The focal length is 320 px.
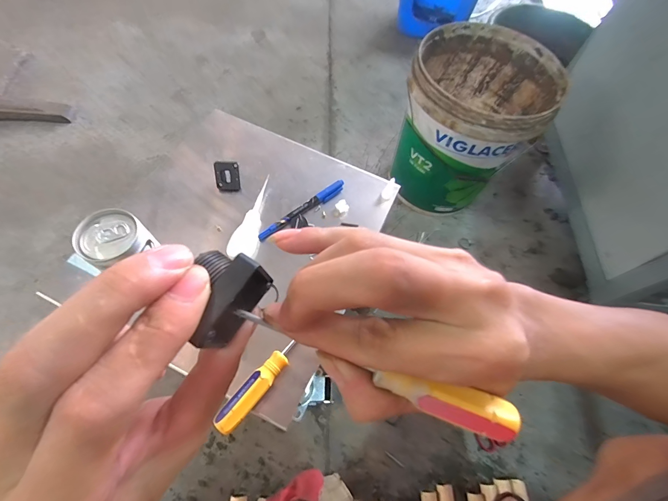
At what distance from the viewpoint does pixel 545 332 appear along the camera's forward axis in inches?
6.98

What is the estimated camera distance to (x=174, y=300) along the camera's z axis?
0.335ft

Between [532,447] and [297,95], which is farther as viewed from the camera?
[297,95]

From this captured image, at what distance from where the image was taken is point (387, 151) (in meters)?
0.99

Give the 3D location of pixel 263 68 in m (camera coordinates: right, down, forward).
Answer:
(-0.258, -0.665, 1.159)

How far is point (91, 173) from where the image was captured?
2.917 feet

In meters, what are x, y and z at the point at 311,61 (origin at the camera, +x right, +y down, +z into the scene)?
(-0.085, -0.710, 1.189)

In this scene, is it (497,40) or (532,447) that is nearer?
(532,447)

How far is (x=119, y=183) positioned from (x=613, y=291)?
4.046 ft

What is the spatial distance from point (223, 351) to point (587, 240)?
85.2 centimetres

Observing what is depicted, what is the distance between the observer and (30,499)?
0.278 ft

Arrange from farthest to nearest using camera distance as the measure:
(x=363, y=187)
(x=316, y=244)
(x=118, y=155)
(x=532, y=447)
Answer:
1. (x=118, y=155)
2. (x=532, y=447)
3. (x=363, y=187)
4. (x=316, y=244)

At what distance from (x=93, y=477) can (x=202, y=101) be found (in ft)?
3.88

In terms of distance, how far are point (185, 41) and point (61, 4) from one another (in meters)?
0.60

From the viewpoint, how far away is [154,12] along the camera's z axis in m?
1.32

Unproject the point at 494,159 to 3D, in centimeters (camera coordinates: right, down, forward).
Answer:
(34.6, -19.7, 68.4)

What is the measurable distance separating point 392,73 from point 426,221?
64.8cm

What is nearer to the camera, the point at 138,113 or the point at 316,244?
the point at 316,244

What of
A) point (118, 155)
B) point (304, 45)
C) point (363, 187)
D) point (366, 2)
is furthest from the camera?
point (366, 2)

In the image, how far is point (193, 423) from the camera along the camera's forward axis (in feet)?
0.43

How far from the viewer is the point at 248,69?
1152 mm

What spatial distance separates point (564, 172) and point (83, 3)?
1929 mm

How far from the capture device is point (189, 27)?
1269 millimetres
